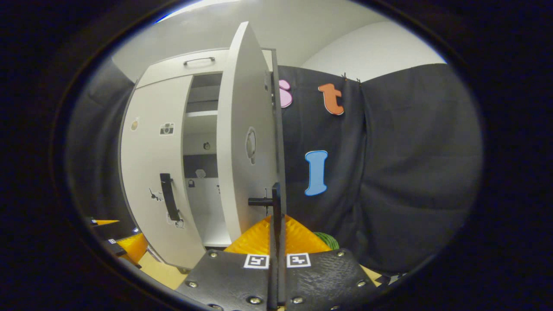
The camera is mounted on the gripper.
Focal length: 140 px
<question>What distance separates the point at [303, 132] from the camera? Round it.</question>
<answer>About 0.81 m.</answer>
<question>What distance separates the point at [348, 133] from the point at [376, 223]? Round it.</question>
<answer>About 0.85 m.</answer>
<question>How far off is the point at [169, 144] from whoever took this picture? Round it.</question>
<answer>About 0.29 m.</answer>
